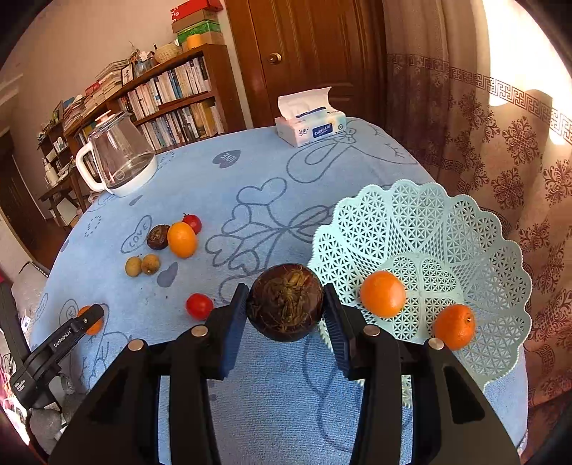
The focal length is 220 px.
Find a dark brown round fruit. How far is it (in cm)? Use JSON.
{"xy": [285, 302], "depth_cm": 10.1}
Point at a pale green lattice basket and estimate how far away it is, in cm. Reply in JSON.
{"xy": [422, 222], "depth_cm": 21.0}
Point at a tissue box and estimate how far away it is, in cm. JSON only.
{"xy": [310, 125], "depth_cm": 38.9}
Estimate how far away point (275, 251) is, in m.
0.24
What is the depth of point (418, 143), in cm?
73.5
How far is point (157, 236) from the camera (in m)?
0.27
